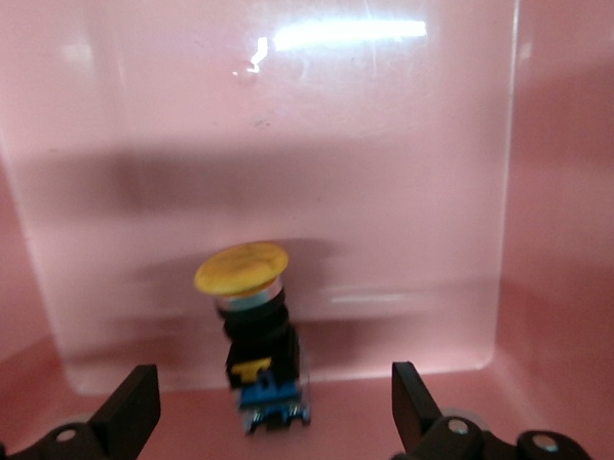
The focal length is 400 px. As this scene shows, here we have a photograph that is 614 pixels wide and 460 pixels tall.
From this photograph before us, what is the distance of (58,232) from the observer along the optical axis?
177 mm

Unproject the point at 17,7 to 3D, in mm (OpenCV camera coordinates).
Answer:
(-111, -86, 150)

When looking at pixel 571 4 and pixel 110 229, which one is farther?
pixel 110 229

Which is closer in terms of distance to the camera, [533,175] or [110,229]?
[533,175]

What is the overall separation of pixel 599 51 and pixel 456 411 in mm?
150

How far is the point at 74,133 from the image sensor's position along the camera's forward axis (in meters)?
0.16

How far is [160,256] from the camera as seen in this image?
7.13 inches

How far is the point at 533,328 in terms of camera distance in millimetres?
167

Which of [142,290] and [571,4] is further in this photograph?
[142,290]

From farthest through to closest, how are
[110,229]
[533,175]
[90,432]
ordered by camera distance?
1. [110,229]
2. [533,175]
3. [90,432]

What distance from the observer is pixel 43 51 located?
6.07 inches

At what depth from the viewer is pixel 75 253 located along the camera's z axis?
18.0 centimetres

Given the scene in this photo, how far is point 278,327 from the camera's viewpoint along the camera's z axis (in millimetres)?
163

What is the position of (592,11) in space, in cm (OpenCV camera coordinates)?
(8.7, -6.6, 12.1)

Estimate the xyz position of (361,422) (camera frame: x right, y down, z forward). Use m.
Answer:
(0.025, 0.088, 0.181)

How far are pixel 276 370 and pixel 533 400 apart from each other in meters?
0.11

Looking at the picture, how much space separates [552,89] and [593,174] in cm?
3.5

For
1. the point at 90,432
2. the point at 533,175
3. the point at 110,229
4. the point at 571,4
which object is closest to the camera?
the point at 90,432

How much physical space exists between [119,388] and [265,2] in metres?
0.15

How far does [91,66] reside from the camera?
0.16m

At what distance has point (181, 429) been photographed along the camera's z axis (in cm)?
18.4

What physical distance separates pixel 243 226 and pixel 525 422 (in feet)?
0.49
